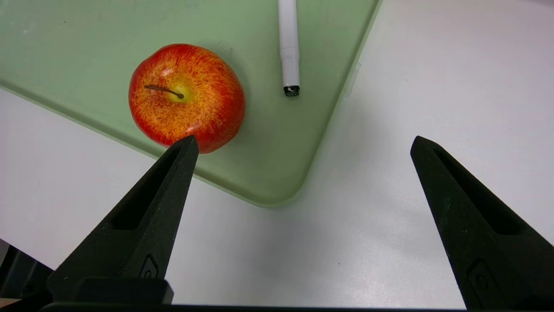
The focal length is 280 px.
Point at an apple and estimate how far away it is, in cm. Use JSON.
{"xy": [187, 102], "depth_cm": 18.6}
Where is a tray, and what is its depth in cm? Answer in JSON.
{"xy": [78, 43], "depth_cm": 28.1}
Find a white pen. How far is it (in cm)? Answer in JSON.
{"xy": [291, 37], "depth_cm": 22.7}
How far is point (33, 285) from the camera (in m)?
0.41
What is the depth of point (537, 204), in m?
0.20
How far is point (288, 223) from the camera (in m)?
0.23
